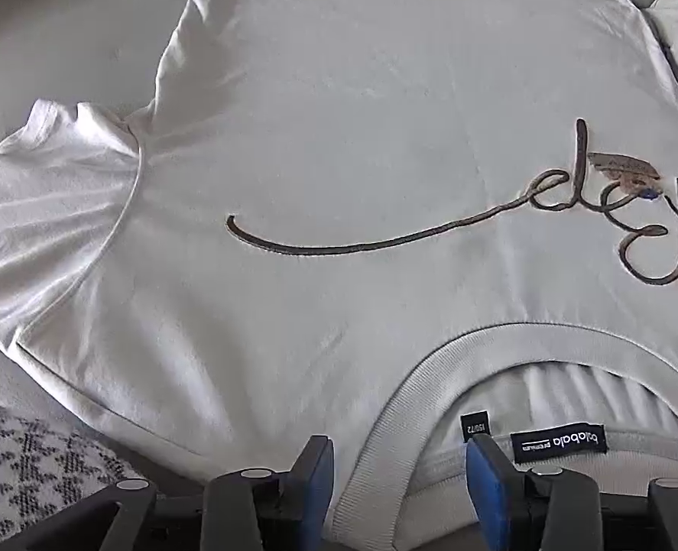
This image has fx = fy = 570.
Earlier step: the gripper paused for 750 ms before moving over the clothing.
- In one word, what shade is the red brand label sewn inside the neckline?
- Black
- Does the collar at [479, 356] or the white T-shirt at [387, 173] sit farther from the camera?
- the white T-shirt
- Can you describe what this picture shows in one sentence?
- A white T-shirt with dark cursive embroidery lies spread out upside down on a grey surface, with two black gripper jaws with blue pads at the bottom of the view.
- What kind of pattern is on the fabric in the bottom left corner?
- It has a dark, houndstooth-like pattern on a pale background.
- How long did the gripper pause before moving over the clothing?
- The gripper paused for 750 ms.
